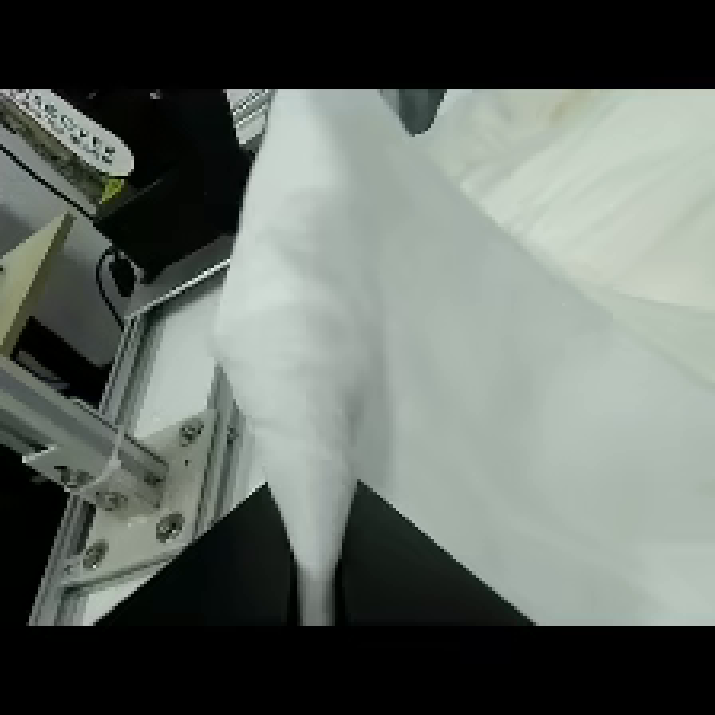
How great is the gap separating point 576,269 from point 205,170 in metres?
0.388

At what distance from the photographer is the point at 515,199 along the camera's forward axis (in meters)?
0.344

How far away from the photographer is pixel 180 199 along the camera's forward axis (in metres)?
0.625

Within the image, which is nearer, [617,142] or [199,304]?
[617,142]

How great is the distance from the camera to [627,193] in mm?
312

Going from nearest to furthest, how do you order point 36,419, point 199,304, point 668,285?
point 668,285 < point 36,419 < point 199,304

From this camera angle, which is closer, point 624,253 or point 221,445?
point 624,253

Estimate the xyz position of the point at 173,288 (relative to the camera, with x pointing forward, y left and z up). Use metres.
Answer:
(0.636, 0.118, 0.091)

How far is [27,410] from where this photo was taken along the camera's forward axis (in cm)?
40.7

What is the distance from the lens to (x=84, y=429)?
0.443 meters

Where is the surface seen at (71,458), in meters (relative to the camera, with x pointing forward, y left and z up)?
(0.435, 0.142, -0.039)

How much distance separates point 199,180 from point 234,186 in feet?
0.110

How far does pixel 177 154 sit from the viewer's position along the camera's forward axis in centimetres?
60.8

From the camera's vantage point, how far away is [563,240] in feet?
1.055

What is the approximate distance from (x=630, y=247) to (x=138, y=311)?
455mm

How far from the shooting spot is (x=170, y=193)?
0.619 metres

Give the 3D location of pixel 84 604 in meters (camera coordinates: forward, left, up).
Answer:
(0.470, 0.145, -0.136)

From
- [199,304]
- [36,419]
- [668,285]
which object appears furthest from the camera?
[199,304]

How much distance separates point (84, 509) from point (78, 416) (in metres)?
0.123

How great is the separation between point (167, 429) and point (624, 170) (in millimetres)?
333

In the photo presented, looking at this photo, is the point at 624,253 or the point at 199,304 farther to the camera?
the point at 199,304

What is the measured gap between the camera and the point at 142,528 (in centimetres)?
46.6

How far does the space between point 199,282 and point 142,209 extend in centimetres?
7.8
